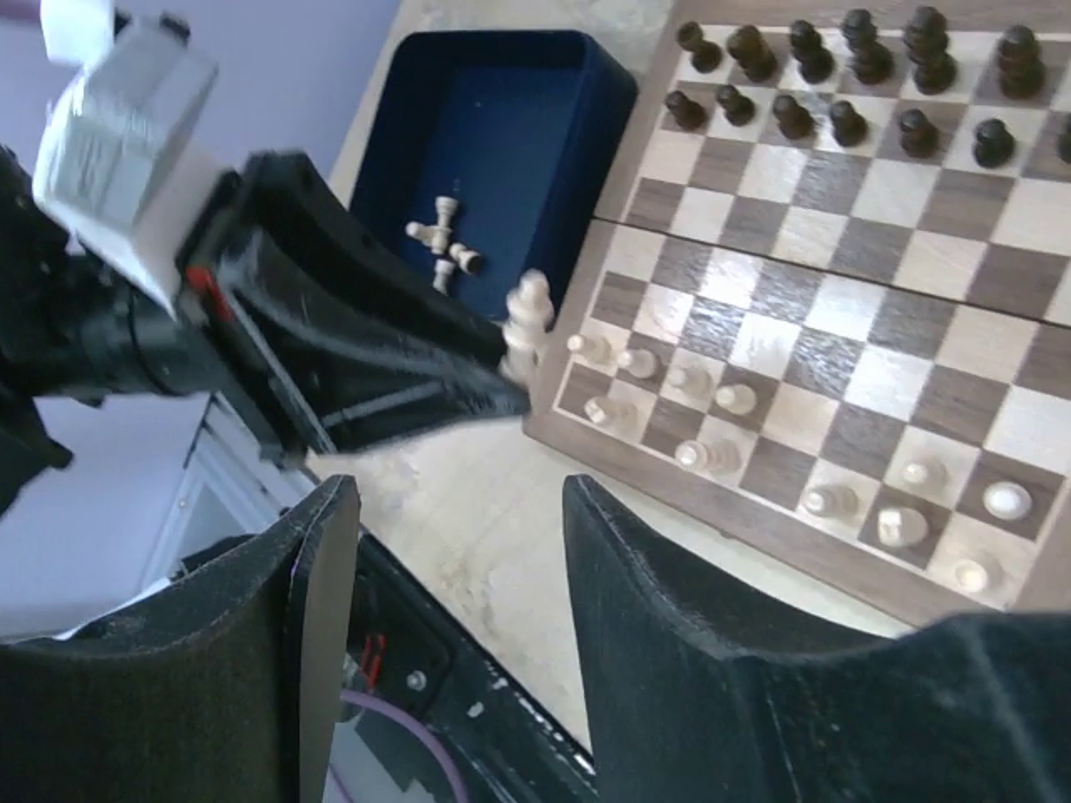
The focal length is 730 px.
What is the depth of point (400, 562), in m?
0.569
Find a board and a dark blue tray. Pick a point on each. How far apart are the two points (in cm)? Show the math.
Board: at (924, 293), depth ≈ 33.5 cm
Dark blue tray: at (504, 101), depth ≈ 54.0 cm
Gap across the image ≈ 25.6 cm
Depth gap = 54.0 - 33.5 = 20.5 cm
Distance = sqrt(gap across the image^2 + depth gap^2) = sqrt(25.6^2 + 20.5^2) = 32.8 cm
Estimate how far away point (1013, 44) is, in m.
0.290
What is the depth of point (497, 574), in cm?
50.7
